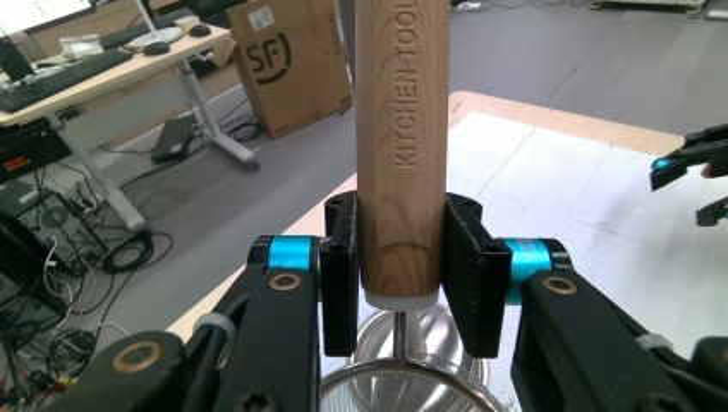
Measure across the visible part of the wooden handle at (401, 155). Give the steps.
Physical size ≈ 2.3 cm
Edge pixels: (357, 155), (445, 155)
Apparent size = 445 − 357 = 88 px
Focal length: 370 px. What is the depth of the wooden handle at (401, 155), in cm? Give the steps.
Depth = focal length × physical size / apparent size = 370 × 2.3 / 88 = 9.7 cm
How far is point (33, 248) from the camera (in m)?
1.302
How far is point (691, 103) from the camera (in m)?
1.748
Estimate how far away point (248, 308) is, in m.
0.063
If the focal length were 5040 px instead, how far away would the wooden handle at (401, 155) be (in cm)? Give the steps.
Depth = focal length × physical size / apparent size = 5040 × 2.3 / 88 = 131.7 cm
